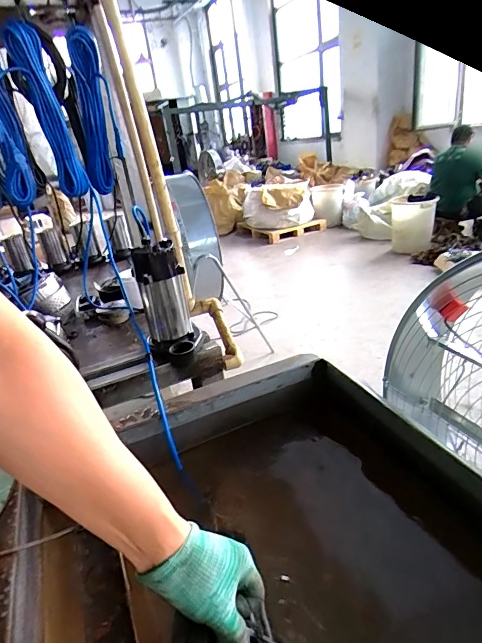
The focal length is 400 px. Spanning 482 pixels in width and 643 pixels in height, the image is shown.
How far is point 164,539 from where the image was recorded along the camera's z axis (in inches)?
13.89

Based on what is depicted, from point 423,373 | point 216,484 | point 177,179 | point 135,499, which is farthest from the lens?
point 177,179

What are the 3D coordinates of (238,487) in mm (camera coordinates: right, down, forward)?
(-5, 284, 679)

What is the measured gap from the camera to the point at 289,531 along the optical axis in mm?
630

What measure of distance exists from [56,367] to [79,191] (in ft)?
2.455

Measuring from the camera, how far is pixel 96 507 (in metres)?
0.350

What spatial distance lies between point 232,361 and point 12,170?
0.675 meters

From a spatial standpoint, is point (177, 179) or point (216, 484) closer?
point (216, 484)

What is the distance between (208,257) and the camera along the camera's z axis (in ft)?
6.807

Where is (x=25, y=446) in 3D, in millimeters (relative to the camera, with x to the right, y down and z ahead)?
(-179, 104, 328)

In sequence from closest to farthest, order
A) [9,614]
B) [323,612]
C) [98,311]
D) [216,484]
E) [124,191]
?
[9,614], [323,612], [216,484], [98,311], [124,191]

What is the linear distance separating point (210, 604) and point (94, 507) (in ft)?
0.444

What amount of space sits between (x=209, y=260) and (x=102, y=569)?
5.691 feet

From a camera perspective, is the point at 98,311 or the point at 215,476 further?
the point at 98,311

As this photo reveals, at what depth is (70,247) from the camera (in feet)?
5.098

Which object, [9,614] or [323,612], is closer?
[9,614]

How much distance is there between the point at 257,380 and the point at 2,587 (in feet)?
1.526

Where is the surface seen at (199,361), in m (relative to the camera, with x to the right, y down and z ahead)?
(-0.092, 0.088, 0.871)

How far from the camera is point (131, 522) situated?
35.3cm

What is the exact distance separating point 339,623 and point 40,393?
0.500 meters

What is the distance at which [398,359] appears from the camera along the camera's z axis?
925 millimetres

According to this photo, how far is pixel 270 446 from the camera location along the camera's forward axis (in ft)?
2.433

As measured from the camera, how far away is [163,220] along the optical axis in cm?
107.9
